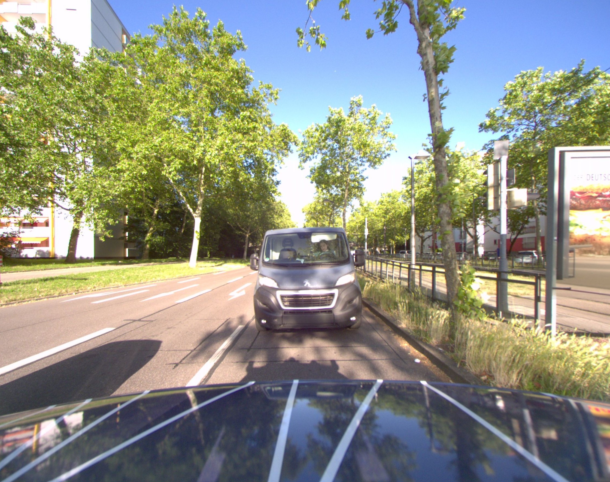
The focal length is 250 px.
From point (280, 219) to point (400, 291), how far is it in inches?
1722

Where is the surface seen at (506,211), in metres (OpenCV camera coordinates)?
(4.40, -0.64, 5.69)

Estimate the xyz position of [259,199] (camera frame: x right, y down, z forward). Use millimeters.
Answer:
(-5038, -4409, 26501)

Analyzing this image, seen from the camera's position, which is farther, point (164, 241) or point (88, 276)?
point (164, 241)

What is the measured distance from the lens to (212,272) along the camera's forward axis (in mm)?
21350

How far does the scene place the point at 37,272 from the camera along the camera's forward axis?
1504 cm

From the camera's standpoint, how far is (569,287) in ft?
10.7

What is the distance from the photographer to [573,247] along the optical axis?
3.25m

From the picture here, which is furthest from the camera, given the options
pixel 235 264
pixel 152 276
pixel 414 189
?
pixel 235 264

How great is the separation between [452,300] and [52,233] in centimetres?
4699

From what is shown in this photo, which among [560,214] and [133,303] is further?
[133,303]

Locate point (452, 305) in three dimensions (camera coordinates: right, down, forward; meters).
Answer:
(2.41, 1.07, 4.14)

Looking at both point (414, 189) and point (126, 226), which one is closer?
point (414, 189)

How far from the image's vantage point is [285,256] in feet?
20.2

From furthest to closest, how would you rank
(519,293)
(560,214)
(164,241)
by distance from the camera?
(164,241) → (519,293) → (560,214)

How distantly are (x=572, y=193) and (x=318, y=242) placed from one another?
380 cm

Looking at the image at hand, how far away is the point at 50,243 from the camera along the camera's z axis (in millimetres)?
32376

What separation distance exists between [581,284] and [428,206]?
97.6 ft

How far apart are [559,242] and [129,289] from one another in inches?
608

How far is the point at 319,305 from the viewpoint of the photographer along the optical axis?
4.08 metres

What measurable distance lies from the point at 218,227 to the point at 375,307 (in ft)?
146

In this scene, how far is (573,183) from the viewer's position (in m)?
3.27

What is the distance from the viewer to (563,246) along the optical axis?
130 inches
